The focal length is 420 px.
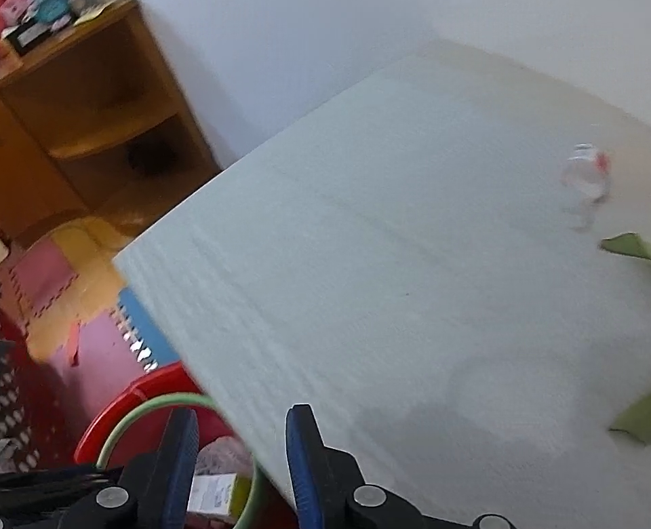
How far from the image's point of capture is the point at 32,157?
48.16 inches

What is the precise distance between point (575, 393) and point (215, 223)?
245 mm

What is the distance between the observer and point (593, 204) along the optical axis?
0.234 metres

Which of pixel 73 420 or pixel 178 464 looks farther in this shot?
pixel 73 420

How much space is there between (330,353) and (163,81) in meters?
1.097

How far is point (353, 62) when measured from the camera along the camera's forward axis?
531 mm

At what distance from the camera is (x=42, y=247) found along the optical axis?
1597mm

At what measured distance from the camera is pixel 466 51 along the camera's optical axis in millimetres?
374

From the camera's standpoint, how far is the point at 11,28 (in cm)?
87.5

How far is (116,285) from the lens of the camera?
1349 mm

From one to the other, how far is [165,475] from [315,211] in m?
0.210

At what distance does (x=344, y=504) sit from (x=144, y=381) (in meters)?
0.533

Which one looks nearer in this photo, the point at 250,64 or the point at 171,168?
the point at 250,64

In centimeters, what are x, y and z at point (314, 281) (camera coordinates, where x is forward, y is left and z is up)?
(23.6, 0.6, -1.0)

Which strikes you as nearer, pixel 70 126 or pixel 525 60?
pixel 525 60

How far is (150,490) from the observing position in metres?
0.074

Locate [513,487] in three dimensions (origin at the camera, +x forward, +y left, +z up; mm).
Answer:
(150, -87, -93)
